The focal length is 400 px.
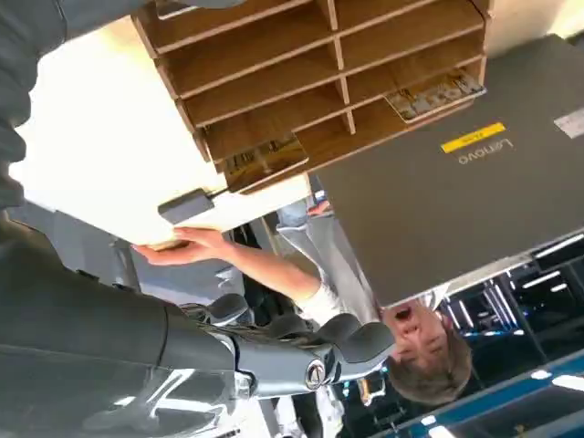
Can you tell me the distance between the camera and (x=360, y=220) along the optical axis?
419mm

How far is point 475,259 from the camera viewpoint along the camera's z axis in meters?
0.36

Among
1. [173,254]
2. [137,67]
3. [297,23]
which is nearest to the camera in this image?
[297,23]

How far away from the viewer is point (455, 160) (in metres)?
0.43

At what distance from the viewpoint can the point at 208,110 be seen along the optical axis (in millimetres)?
243

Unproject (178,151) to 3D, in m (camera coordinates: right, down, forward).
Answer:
(-0.132, -0.079, 0.458)

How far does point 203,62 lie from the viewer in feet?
0.76

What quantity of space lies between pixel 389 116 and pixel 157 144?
0.862 ft

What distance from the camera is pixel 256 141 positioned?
266 mm

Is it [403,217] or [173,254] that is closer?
[403,217]

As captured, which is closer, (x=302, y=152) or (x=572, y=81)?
(x=302, y=152)

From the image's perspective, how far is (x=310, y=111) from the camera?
0.877 ft

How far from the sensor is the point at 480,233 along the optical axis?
0.38 meters

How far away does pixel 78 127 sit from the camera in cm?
36.1

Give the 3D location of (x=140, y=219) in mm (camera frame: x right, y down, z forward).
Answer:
(-217, 1, 566)

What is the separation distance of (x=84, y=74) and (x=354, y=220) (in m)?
0.28

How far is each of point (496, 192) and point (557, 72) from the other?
0.20 m

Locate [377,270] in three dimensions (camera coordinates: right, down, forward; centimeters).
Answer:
(8.3, 5.0, 38.4)

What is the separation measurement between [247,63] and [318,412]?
6.317ft

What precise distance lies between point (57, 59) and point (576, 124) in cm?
49.6

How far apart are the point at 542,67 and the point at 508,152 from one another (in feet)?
0.48

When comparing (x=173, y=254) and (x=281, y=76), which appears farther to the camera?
(x=173, y=254)

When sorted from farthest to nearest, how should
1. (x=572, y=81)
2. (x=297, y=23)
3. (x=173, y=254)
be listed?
(x=173, y=254), (x=572, y=81), (x=297, y=23)
